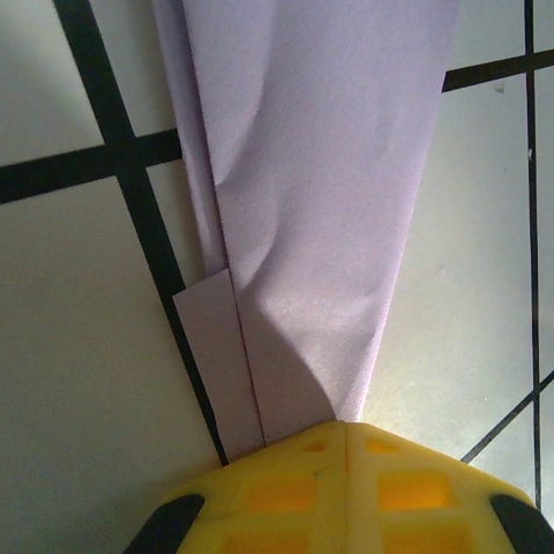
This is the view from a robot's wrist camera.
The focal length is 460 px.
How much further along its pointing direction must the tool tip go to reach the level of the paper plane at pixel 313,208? Roughly 0.6 cm.
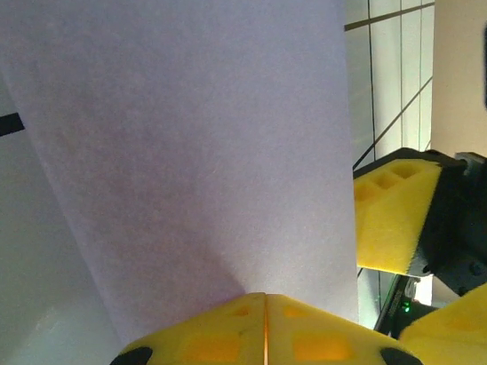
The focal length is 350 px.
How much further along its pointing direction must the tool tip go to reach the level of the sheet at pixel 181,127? Roughly 2.5 cm.
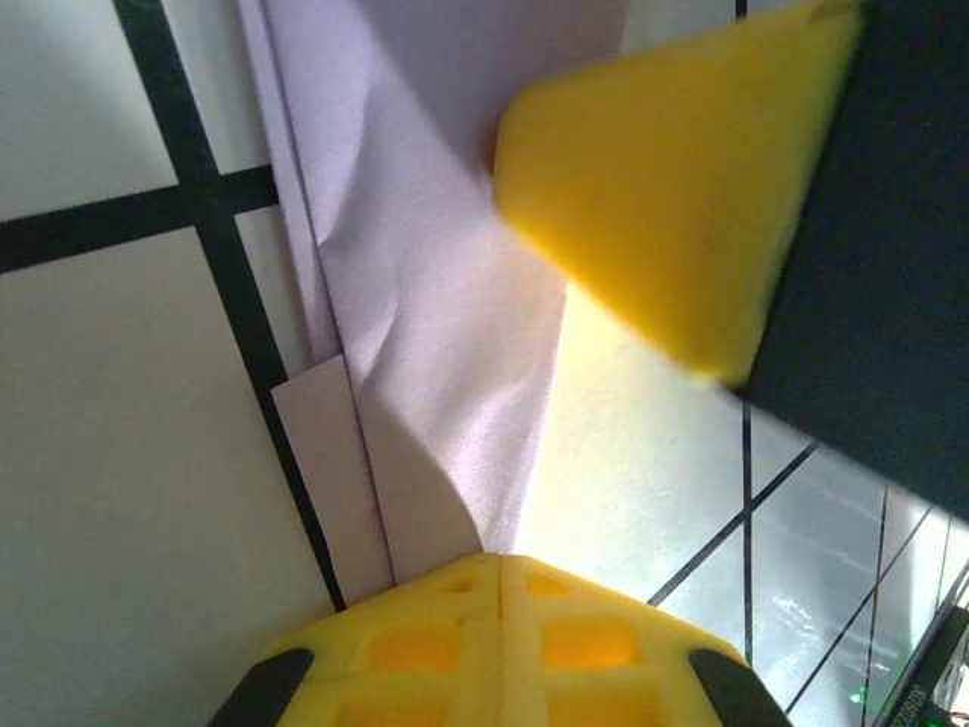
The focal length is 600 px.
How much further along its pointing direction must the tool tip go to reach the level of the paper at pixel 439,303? Roughly 0.5 cm.
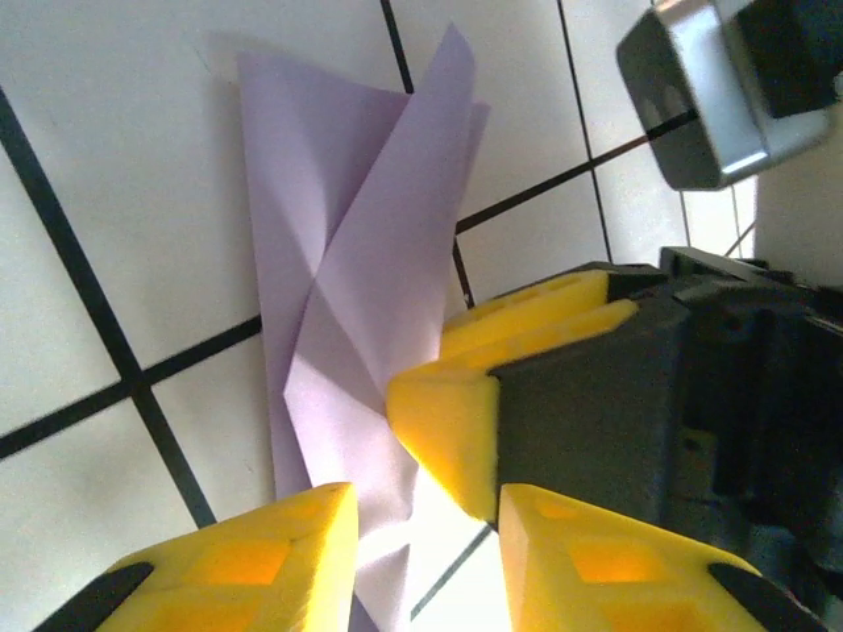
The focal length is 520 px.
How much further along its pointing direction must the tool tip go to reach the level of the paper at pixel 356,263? Roughly 6.0 cm.
